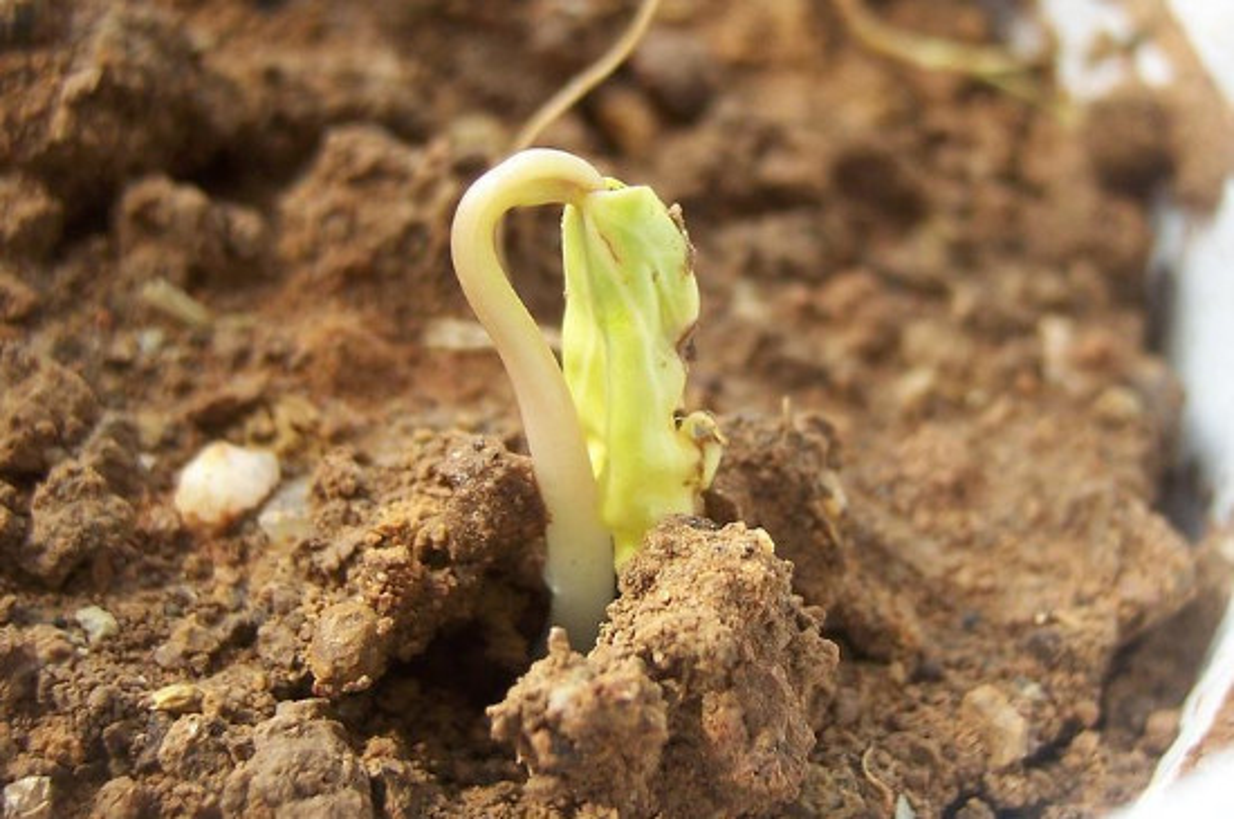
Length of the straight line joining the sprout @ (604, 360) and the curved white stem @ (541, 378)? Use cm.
I'd say 0.4cm.

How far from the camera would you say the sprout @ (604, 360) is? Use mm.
Close to 131mm.

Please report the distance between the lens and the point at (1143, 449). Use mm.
It's roughly 168mm from the lens.

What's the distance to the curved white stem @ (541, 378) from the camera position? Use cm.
The curved white stem @ (541, 378) sits about 12.9cm away.

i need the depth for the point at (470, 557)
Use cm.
It's roughly 13.5cm from the lens.

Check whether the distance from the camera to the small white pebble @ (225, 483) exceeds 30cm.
no

